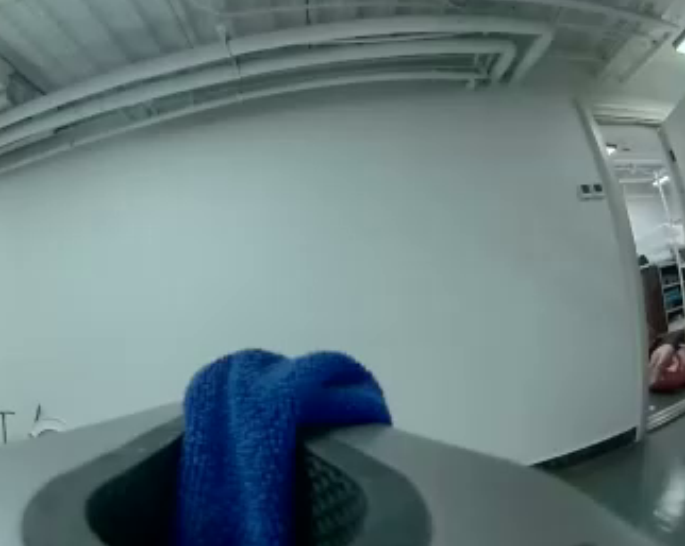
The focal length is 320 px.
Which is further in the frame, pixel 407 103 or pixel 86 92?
pixel 407 103

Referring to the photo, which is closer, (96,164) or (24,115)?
(24,115)

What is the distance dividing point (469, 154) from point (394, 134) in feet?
1.388

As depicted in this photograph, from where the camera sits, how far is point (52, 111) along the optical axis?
125.0 centimetres

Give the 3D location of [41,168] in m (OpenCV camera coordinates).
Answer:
(-2.078, -0.741, 1.532)

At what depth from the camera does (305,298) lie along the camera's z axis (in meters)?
1.580

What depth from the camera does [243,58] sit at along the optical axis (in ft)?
4.569

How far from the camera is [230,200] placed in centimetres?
161.6

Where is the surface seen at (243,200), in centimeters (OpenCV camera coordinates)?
(-51.2, -38.6, 162.2)

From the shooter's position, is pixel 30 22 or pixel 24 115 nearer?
pixel 30 22

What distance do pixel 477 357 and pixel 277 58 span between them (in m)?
1.769

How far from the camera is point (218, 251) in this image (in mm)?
1575

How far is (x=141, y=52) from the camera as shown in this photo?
140.0 cm

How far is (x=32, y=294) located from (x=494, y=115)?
3085 mm

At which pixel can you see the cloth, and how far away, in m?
[260,500], 0.063 m

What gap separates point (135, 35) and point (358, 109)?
54.08 inches

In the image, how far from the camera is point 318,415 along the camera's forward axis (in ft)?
0.271

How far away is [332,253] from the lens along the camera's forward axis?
1620mm
